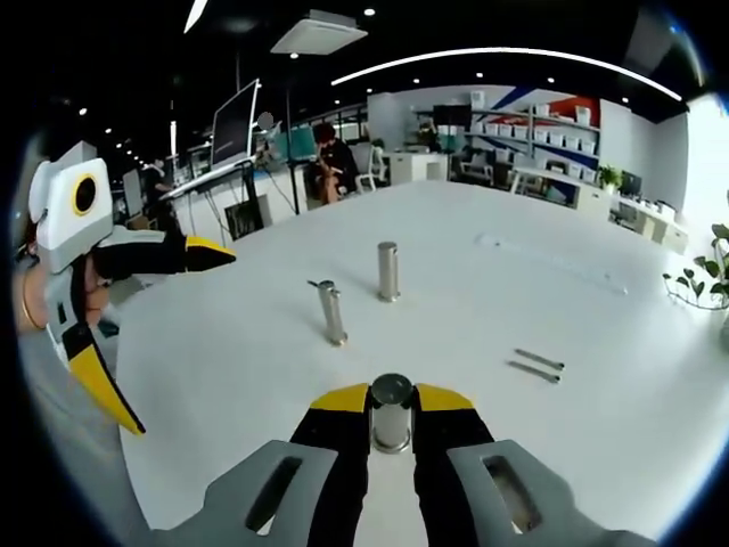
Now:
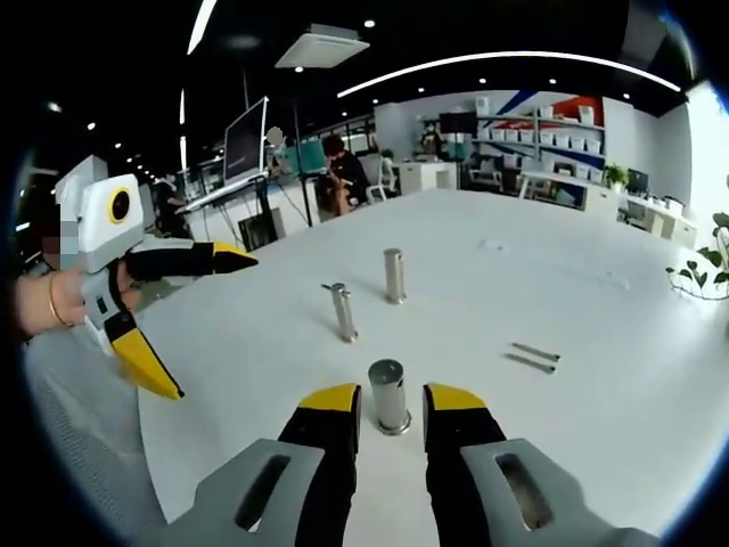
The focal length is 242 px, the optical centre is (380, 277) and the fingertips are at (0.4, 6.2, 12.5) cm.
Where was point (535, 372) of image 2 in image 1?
[538, 381]
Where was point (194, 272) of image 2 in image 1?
[165, 270]
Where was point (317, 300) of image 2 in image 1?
[303, 297]
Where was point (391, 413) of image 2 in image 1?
[393, 432]
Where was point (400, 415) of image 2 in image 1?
[401, 434]
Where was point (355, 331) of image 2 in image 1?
[345, 333]
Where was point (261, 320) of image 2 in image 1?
[242, 319]
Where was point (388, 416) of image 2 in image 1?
[390, 435]
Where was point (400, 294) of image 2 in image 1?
[393, 292]
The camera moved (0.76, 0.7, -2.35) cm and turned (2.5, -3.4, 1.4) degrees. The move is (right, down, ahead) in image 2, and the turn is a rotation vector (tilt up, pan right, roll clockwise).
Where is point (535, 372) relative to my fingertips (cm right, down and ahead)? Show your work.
In image 1: (538, 381)
Lens distortion: too large to triangulate
Depth by eye ≈ 17.0 cm
Right of the camera ≈ 13.7 cm
Down from the camera ≈ 8.4 cm
Offset = (right, down, depth) - fingertips = (13.7, 8.4, 17.0) - (0.4, 6.2, 12.5) = (13.3, 2.2, 4.5) cm
Would the fingertips close on that exact spot? no
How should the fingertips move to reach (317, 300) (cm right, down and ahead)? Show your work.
In image 1: (303, 297)
Lens distortion: small
With the camera's turn undone = (303, 297) rotated by (-2.5, 3.4, -1.4) degrees = (319, 309)
Disparity in y = 309 - 300 = 9 px, too small to triangulate
Depth by eye ≈ 31.3 cm
Right of the camera ≈ -8.4 cm
Down from the camera ≈ 3.0 cm
Offset = (right, down, depth) - fingertips = (-8.4, 3.0, 31.3) - (0.4, 6.2, 12.5) = (-8.8, -3.2, 18.8) cm
Would the fingertips close on that exact spot? no
